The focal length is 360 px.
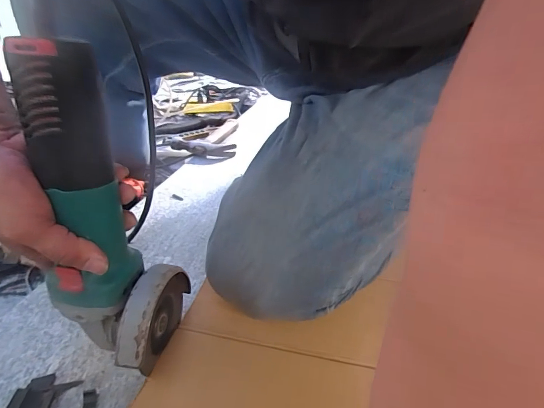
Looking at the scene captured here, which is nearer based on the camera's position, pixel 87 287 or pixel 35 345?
pixel 87 287

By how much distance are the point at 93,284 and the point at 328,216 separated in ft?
0.68

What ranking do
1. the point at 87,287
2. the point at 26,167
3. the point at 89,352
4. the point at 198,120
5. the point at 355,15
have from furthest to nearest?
the point at 198,120 → the point at 89,352 → the point at 87,287 → the point at 26,167 → the point at 355,15

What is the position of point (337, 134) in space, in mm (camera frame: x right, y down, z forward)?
(63, -65, 336)

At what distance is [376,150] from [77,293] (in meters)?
0.29

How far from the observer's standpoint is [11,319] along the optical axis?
0.40 meters

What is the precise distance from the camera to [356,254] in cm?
33.0

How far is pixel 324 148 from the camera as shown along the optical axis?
33.3cm

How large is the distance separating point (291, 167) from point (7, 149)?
22.2cm

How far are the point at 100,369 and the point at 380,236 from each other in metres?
0.31

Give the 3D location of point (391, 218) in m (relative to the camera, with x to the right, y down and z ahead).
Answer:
(0.114, 0.015, 0.330)

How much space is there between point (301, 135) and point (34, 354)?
34.8 centimetres

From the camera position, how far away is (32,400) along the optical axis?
1.000 ft

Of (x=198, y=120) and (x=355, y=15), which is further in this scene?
(x=198, y=120)

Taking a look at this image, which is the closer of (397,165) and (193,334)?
(397,165)

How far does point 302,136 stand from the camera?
0.36 m

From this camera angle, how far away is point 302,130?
366 millimetres

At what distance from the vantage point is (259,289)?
0.33 meters

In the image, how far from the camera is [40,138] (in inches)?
10.28

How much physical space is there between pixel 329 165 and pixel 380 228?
2.96 inches

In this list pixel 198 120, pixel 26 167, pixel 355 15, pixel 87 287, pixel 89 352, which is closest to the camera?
pixel 355 15

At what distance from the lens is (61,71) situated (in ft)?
0.81

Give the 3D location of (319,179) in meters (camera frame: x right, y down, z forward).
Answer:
(0.045, -0.022, 0.325)
